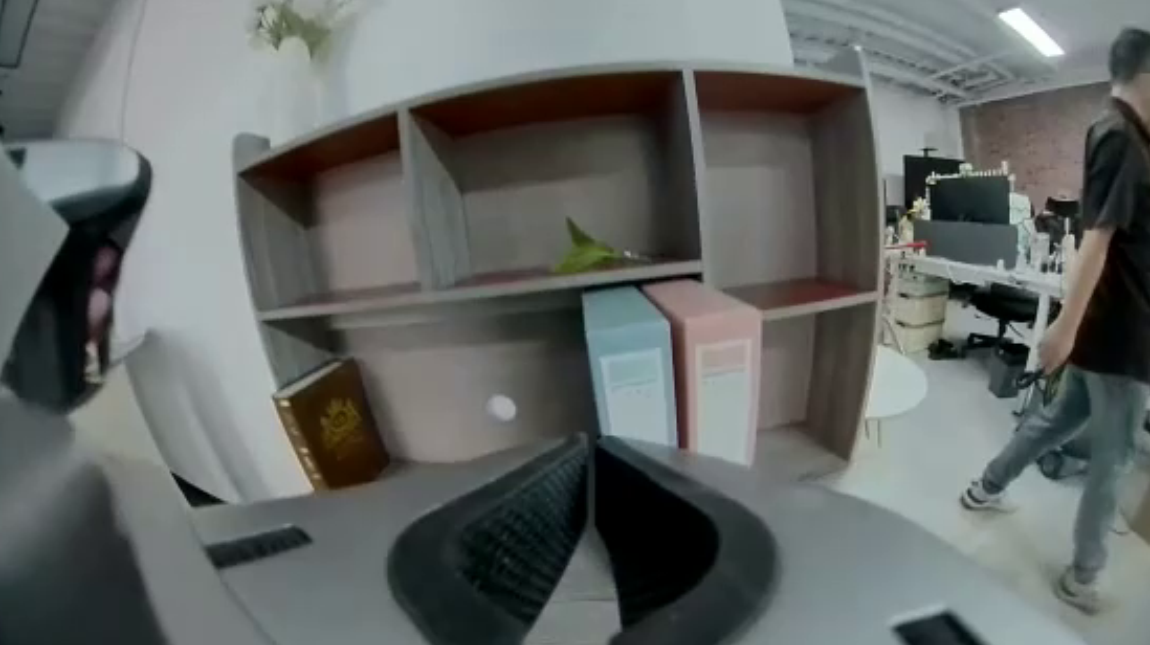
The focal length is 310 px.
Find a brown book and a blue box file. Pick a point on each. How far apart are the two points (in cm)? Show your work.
Brown book: pixel (336, 424), depth ≈ 38.6 cm
Blue box file: pixel (631, 367), depth ≈ 20.2 cm
Difference across the image ≈ 46.0 cm
Depth difference = 38.6 - 20.2 = 18.4 cm
Total distance = √(difference across the image² + depth difference²) = √(46.0² + 18.4²) = 49.5 cm
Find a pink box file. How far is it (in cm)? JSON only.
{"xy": [717, 367], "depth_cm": 21.3}
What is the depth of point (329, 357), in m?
0.445
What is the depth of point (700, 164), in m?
0.301
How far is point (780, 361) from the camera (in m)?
0.487
